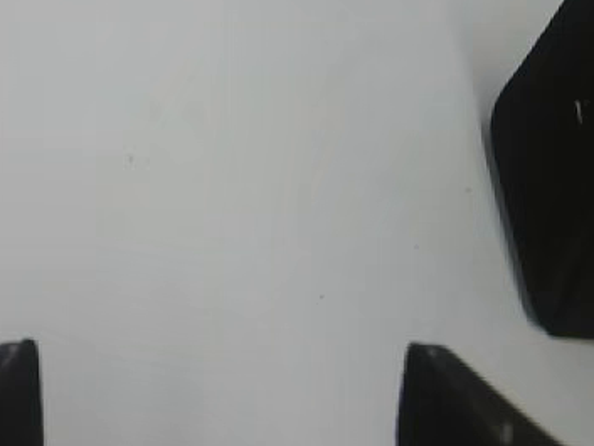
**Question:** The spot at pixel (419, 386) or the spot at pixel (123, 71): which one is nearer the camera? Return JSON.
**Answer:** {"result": "spot at pixel (419, 386)"}

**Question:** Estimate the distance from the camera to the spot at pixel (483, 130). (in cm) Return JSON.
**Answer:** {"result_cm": 51.0}

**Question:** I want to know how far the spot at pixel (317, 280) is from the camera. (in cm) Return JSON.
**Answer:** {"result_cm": 42.7}

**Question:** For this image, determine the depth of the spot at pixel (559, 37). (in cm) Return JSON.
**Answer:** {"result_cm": 43.2}

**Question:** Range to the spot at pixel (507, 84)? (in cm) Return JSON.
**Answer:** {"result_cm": 50.3}

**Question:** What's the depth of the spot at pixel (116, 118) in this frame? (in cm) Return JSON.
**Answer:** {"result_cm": 47.9}

